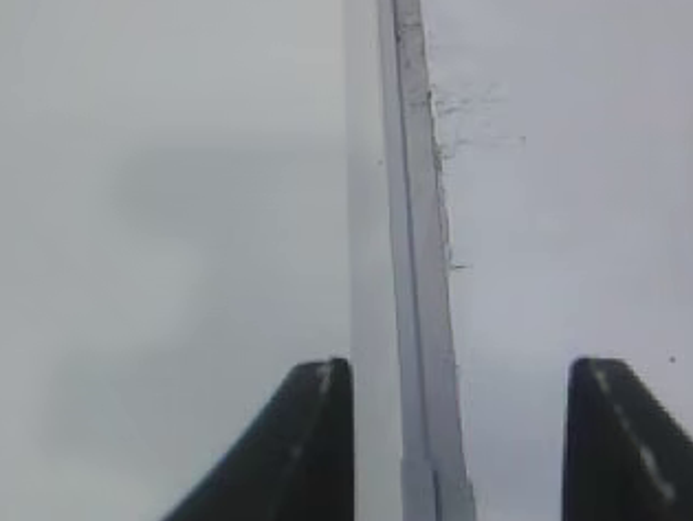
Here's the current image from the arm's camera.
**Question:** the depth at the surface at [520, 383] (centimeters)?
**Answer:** It's 34.0 centimeters away.

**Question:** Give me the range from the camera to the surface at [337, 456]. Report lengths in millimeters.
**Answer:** The camera is 106 millimeters from the surface at [337, 456].

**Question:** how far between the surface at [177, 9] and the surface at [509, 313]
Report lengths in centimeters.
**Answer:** I get 21.1 centimeters.

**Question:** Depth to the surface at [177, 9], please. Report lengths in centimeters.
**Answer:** The camera is 46.8 centimeters from the surface at [177, 9].

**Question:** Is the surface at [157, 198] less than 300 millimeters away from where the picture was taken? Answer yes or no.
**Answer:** no

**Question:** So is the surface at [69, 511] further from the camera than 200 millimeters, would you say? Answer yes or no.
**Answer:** yes

